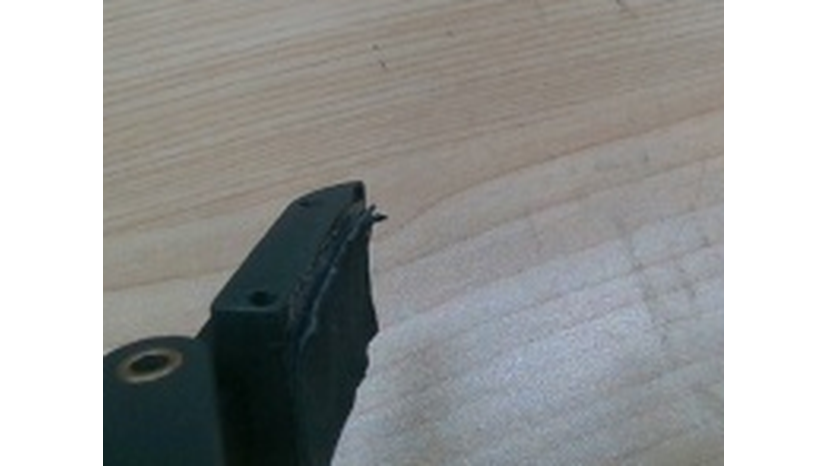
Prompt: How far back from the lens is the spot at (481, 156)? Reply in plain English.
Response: The camera sees the spot at (481, 156) at a depth of 6.2 inches.

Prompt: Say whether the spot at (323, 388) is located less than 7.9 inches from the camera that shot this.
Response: Yes.

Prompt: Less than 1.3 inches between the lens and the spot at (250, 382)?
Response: No.

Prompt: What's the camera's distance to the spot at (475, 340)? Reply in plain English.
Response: The camera sees the spot at (475, 340) at a depth of 5.6 inches.

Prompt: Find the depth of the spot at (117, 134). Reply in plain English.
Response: The spot at (117, 134) has a depth from the camera of 6.8 inches.

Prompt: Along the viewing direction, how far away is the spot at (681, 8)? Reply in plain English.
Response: The z-distance from the camera to the spot at (681, 8) is 6.6 inches.

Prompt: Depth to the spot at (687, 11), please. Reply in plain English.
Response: The image puts the spot at (687, 11) at a depth of 6.5 inches.

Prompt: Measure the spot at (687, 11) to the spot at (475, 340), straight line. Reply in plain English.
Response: The spot at (687, 11) and the spot at (475, 340) are 3.9 inches apart.

